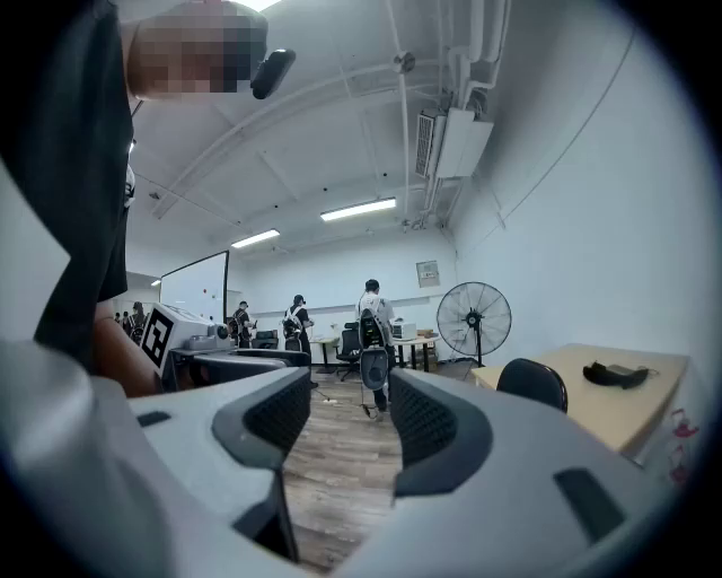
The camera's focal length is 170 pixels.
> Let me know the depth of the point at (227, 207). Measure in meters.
2.817
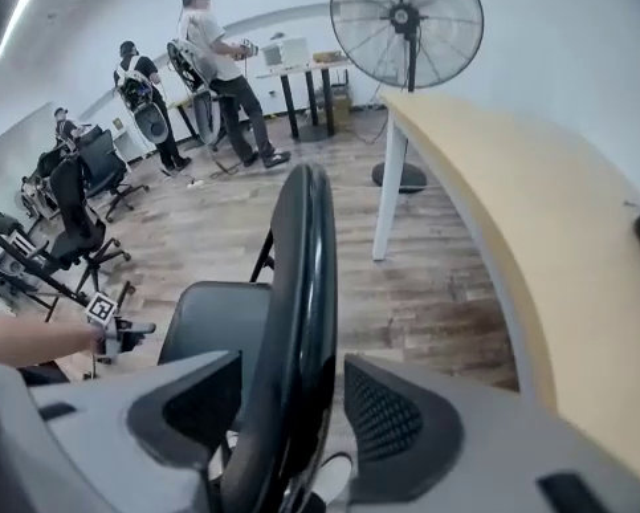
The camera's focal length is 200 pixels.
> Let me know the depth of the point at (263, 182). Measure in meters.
1.647
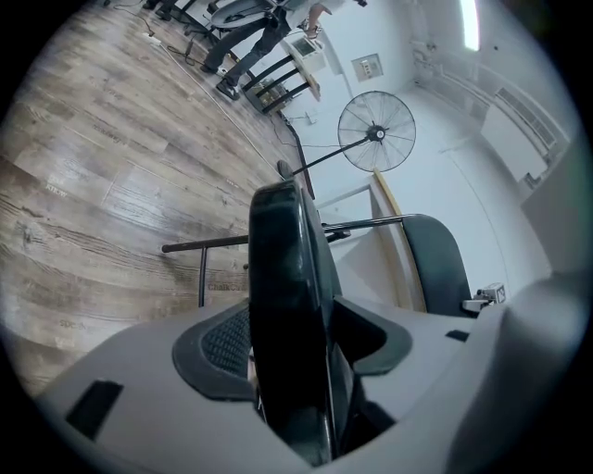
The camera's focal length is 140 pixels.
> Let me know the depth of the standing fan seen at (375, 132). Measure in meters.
1.031
